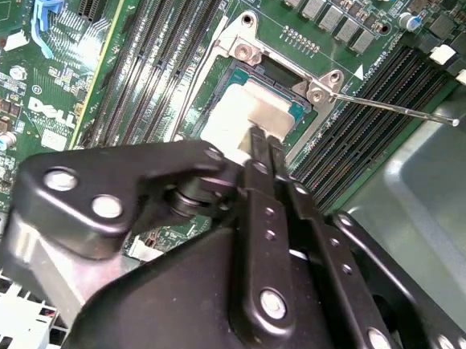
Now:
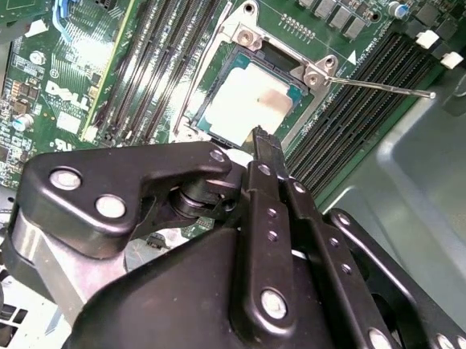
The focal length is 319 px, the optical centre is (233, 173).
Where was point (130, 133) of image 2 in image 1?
hidden
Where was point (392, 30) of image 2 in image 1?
[403, 43]
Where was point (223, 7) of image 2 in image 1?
[219, 19]
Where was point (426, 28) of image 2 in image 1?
[440, 41]
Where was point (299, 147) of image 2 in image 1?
[301, 165]
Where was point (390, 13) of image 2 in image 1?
[401, 25]
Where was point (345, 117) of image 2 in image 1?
[350, 135]
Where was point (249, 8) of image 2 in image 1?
[247, 20]
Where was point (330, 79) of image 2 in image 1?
[335, 96]
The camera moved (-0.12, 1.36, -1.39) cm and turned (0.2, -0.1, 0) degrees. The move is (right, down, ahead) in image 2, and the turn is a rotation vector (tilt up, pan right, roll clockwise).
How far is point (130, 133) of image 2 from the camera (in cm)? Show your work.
Match in image 1: hidden, so can't triangulate
Depth ≈ 20.3 cm
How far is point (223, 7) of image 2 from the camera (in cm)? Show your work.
Match in image 1: (219, 19)
Lens distortion: small
Without the rotation = (219, 19) rotated by (-0.2, 0.1, 0) degrees = (220, 20)
Disparity in y = 20 - 7 = 13 px
Pixels from centre = 20 - 173 = -153 px
Depth = (focal length × move down - pixels from centre × move ahead) / disparity = (319 × 1.36 - (-153) × (-1.39)) / 13 = (433.84 - 212.67) / 13 = 221.17 / 13 = 17.0 cm
